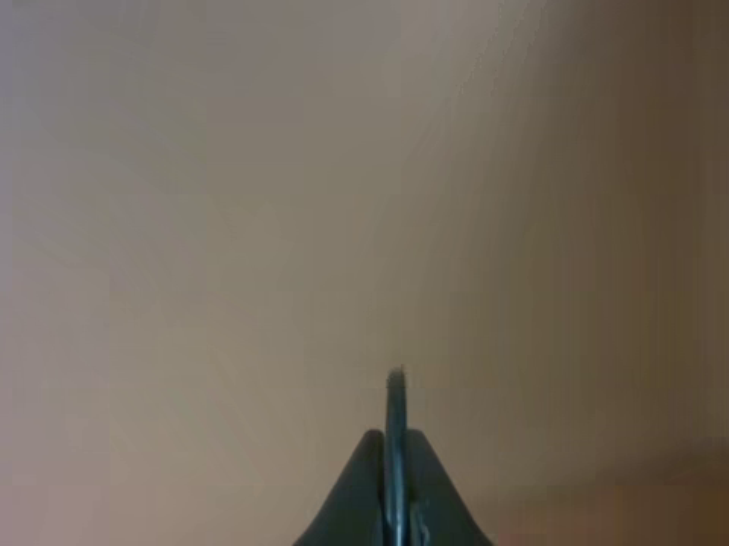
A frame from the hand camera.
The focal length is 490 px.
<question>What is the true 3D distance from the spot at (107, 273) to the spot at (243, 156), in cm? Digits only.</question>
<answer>18.7</answer>
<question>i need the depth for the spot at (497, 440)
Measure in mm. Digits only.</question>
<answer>592</answer>
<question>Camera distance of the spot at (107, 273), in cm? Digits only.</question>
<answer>50.8</answer>
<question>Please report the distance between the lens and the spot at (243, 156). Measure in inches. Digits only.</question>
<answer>18.2</answer>
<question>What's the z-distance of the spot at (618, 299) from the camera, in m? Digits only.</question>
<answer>0.521</answer>
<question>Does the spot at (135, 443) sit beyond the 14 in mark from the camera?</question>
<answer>yes</answer>
